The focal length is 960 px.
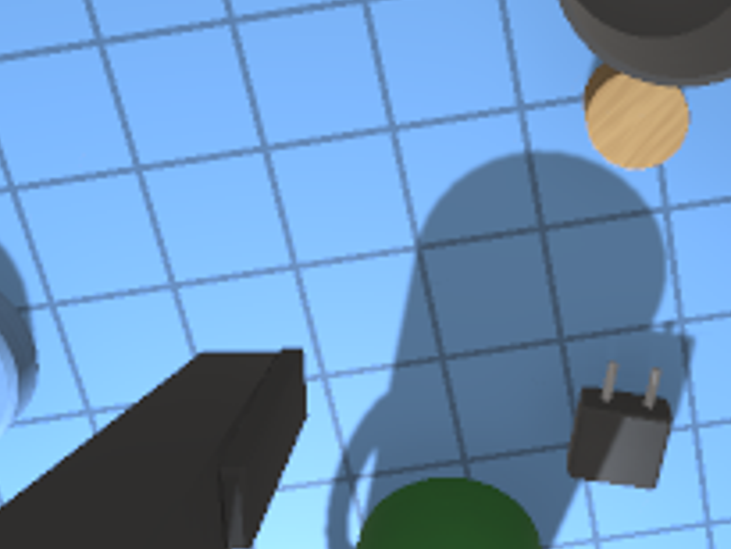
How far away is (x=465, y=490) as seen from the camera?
45.0 cm

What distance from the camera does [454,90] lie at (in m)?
0.385

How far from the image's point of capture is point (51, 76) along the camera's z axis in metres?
0.412

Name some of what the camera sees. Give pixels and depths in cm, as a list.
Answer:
- cylinder (632, 119): 34.5 cm
- charger (618, 433): 41.3 cm

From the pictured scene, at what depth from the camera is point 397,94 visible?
1.280 ft

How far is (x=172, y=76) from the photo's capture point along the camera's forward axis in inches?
15.87
